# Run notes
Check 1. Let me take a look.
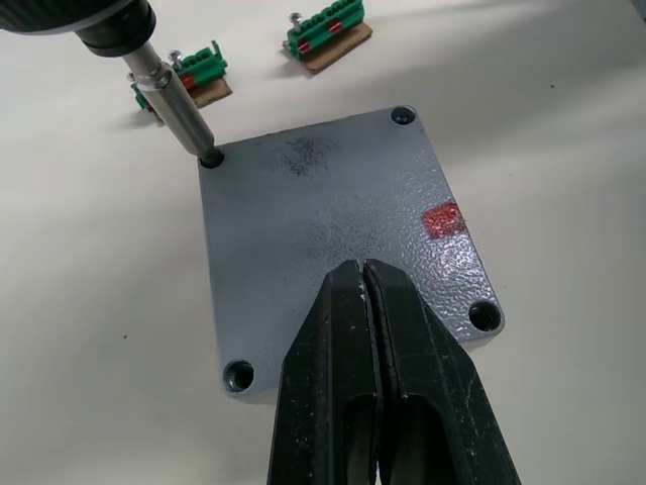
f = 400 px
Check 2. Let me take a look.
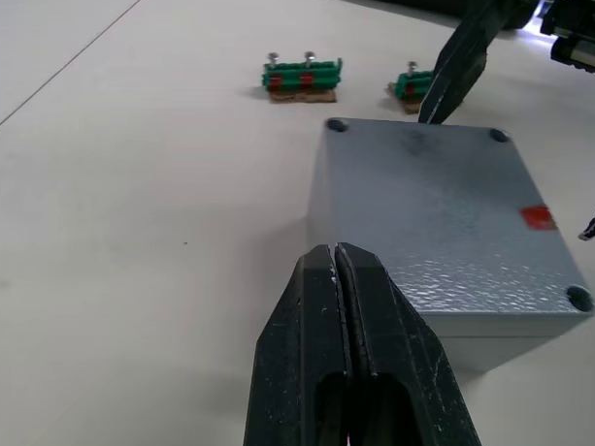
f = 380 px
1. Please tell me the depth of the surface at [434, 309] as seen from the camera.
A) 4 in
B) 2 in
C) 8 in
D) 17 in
A
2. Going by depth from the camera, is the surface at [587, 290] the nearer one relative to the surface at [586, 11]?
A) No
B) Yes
B
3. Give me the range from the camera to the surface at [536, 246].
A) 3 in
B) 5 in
B
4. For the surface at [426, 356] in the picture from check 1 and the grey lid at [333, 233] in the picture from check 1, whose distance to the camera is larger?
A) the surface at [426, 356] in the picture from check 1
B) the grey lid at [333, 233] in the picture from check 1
B
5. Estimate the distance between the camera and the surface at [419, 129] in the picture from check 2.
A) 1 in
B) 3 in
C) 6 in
C
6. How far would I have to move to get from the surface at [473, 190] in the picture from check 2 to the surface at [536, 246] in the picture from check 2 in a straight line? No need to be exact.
1 in.
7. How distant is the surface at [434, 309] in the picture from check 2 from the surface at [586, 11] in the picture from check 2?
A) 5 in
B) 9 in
A
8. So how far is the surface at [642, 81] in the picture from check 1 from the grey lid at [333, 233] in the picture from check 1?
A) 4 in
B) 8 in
B
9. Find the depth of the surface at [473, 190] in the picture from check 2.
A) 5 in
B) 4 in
A
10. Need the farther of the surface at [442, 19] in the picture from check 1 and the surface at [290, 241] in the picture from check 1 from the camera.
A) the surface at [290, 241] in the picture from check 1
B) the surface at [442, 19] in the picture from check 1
B
